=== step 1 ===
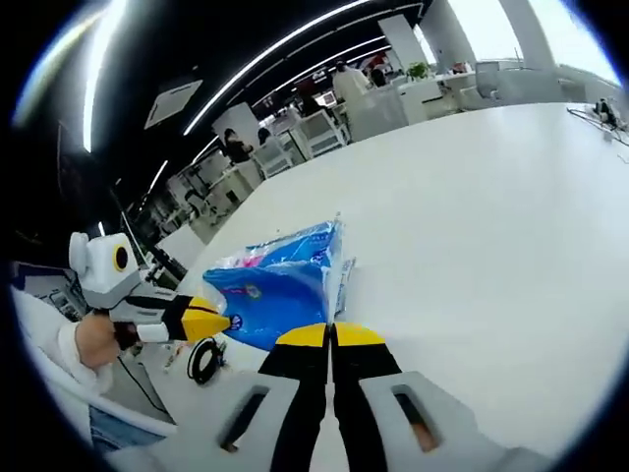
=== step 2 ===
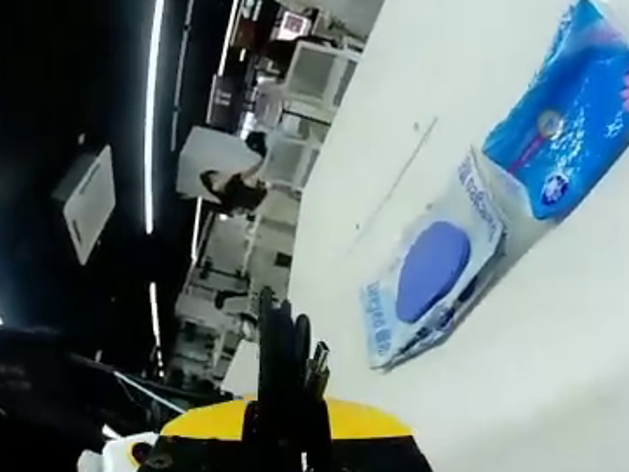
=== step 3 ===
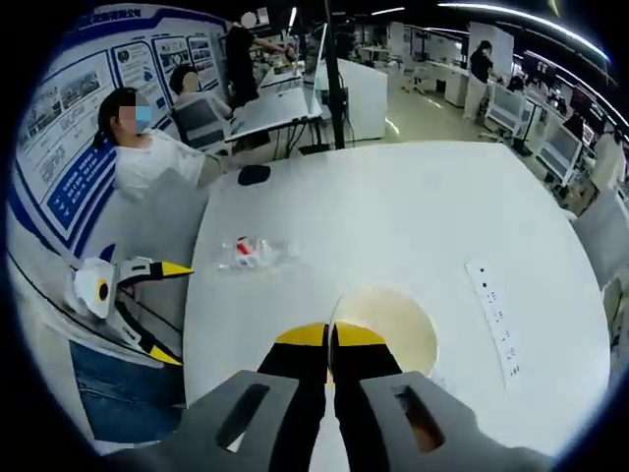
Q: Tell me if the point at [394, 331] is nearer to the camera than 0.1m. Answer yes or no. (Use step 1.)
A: No
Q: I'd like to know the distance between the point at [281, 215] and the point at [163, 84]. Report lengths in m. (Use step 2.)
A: 2.61m or so.
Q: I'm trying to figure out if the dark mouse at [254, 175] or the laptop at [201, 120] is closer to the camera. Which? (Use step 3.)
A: I'd say the dark mouse.
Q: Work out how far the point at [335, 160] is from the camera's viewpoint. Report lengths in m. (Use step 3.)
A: About 0.58m from the camera.
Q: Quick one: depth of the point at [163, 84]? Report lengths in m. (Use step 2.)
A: It's roughly 4.53m from the lens.
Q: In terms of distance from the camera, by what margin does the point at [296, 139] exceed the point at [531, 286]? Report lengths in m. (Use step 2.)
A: 2.96m.
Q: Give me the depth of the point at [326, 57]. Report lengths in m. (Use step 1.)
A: Its depth is about 4.17m.
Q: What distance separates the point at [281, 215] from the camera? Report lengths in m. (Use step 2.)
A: It's roughly 4.07m from the lens.
